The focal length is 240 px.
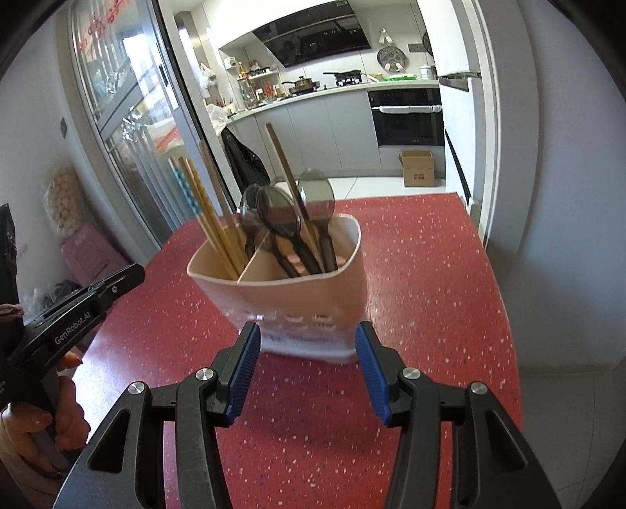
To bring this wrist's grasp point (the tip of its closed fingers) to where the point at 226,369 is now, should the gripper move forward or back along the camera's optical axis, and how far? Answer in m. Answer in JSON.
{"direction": "back", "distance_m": 0.051}

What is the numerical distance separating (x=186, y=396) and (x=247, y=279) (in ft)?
0.444

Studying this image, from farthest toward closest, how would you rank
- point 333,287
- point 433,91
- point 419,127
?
1. point 419,127
2. point 433,91
3. point 333,287

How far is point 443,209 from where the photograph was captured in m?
0.391

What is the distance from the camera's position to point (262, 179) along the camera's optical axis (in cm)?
100.6

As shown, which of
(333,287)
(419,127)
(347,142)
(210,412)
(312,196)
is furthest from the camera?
(347,142)

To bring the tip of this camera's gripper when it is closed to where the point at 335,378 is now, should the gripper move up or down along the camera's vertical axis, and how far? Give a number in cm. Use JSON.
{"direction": "down", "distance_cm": 7.7}

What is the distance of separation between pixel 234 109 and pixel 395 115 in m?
1.487

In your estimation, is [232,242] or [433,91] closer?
[232,242]

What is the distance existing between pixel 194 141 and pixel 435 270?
0.613 meters

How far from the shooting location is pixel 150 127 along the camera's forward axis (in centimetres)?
55.5

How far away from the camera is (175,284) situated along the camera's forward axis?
0.438 meters

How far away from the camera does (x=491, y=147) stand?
243 mm

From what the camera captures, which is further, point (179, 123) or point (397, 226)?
point (179, 123)

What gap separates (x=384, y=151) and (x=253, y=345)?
188.4 cm

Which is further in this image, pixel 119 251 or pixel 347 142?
pixel 347 142

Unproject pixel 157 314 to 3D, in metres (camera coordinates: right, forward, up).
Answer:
(-0.284, 0.384, -0.088)

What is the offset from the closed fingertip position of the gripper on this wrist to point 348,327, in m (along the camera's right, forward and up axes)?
(0.034, 0.073, -0.015)

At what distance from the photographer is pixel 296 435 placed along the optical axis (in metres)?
0.193

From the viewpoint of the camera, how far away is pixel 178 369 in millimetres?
282

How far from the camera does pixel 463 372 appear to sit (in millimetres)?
189

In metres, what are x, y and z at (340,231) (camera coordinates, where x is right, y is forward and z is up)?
(0.029, 0.207, 0.032)

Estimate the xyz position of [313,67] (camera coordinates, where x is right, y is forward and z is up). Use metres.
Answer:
(0.050, 1.666, 1.858)

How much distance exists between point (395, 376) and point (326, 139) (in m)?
1.998

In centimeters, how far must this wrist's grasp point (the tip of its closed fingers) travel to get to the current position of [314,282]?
4.0

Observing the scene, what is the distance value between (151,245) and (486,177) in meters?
1.362

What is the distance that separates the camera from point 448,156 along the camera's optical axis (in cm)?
88.6
